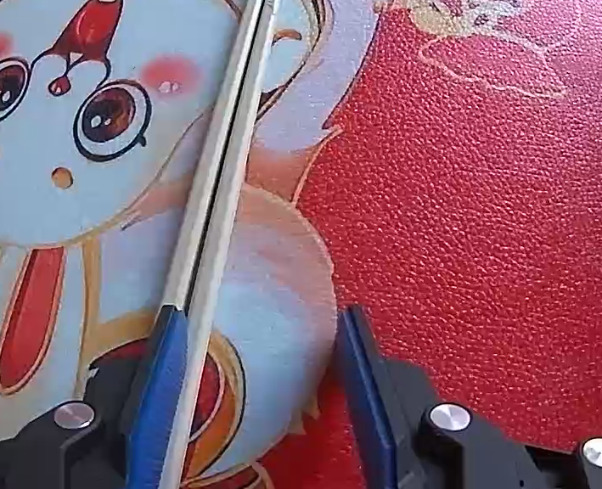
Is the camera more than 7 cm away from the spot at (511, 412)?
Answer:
yes
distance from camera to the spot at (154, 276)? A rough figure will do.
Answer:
14 cm
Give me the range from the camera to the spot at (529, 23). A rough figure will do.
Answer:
16 cm
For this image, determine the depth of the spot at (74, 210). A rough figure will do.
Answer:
15 cm
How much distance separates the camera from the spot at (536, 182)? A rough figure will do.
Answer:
14 cm
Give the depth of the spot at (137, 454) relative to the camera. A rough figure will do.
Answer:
7 cm
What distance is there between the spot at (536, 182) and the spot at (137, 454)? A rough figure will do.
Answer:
13 cm
